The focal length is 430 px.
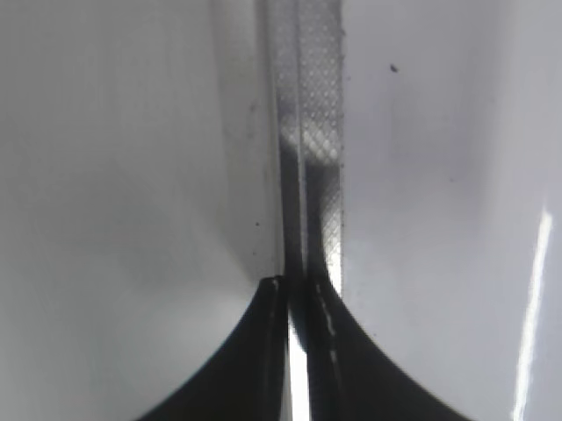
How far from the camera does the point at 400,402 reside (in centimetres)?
6.5

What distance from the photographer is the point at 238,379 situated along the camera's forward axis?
72 millimetres

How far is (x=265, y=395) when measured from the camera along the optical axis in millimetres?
70

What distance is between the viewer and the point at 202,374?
7.4 centimetres

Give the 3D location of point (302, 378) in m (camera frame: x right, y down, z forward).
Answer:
(0.006, 0.054, 0.128)

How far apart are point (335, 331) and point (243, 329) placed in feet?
0.062

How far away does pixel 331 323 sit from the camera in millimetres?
91

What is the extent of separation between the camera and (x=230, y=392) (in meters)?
0.068

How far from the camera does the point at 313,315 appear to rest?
98mm

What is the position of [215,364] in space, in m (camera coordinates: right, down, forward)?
(-0.012, 0.030, 0.078)

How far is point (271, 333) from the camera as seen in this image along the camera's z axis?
88 millimetres

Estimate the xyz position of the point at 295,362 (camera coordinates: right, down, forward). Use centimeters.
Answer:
(0.4, 4.8, 12.4)

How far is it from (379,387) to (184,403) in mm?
31

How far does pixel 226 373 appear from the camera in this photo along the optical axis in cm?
7.4

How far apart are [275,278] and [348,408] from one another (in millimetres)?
55
